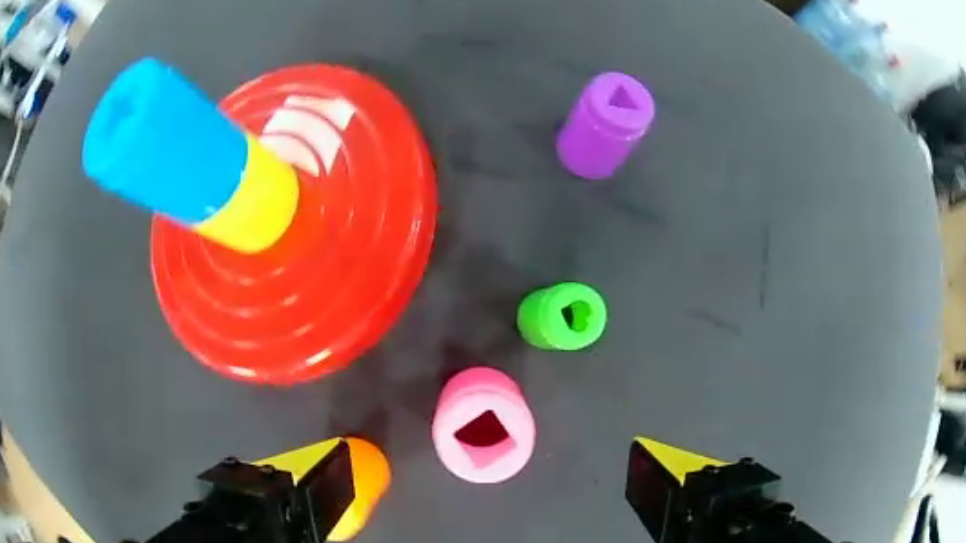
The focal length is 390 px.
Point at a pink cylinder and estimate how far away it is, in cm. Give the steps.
Position in the image: (482, 403)
Edge pixels: (432, 424), (534, 424)
Span in pixels = 534 - 432 = 102 px
Real span ≈ 3.5 cm
Distance from the camera = focal length * real span / span in pixels = 390 * 3.5 / 102 = 13.4 cm
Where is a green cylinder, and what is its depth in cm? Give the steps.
Position in the image: (558, 317)
Edge pixels: (562, 283), (562, 348)
Span in pixels = 348 - 283 = 65 px
Real span ≈ 2.3 cm
Distance from the camera = focal length * real span / span in pixels = 390 * 2.3 / 65 = 13.8 cm
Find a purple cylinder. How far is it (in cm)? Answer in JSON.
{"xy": [611, 113], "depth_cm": 13.9}
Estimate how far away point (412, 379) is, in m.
0.180
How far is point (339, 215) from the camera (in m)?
0.159
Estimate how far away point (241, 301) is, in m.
0.153
